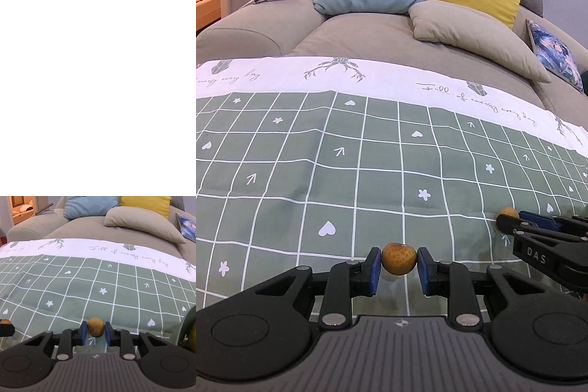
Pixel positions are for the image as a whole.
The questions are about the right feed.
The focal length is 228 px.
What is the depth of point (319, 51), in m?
0.40
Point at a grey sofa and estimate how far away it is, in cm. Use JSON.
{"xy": [369, 35], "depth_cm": 48.3}
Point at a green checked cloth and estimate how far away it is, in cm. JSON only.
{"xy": [308, 178], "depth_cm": 21.8}
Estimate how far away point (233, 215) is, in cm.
17.7
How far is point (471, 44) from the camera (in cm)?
49.7
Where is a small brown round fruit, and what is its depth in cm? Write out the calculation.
Position in the image: (398, 258)
Edge pixels: (397, 275), (400, 243)
Apparent span = sqrt((400 - 397)**2 + (275 - 243)**2) = 32 px
Real span ~ 2.1 cm
Distance = focal length * real span / apparent span = 228 * 2.1 / 32 = 15.0 cm
